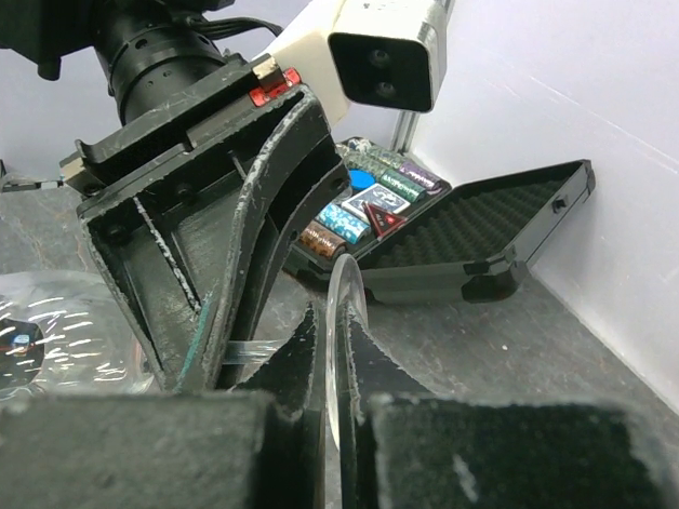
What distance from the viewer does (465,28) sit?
816 millimetres

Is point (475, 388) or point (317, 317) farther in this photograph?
point (475, 388)

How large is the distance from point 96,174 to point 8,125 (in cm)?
66.1

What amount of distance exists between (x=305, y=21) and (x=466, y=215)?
53.3 centimetres

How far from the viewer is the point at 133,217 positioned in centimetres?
17.6

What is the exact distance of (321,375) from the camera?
0.287 ft

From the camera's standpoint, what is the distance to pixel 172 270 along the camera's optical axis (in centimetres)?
17.1

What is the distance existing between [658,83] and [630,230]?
0.600ft

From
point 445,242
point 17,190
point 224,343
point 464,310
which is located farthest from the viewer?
point 17,190

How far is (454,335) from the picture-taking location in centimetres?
59.8

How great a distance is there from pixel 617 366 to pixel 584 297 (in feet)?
0.37

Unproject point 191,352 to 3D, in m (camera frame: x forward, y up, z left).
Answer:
(0.160, -0.034, 0.051)

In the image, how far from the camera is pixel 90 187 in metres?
0.17

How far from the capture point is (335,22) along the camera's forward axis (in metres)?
0.18

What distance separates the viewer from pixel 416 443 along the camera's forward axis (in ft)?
0.11

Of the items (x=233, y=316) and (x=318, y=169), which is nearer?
(x=233, y=316)

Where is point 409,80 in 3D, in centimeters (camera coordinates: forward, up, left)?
(19.1, 7.1, -2.9)

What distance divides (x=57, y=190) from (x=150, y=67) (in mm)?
581

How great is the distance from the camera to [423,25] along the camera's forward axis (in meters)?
0.17

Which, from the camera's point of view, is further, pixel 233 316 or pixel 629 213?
pixel 629 213

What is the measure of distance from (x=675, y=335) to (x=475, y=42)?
0.55 meters

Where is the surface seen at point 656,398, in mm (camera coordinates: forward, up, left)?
(579, -180, -397)

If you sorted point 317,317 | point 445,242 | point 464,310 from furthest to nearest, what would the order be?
point 464,310 > point 445,242 > point 317,317
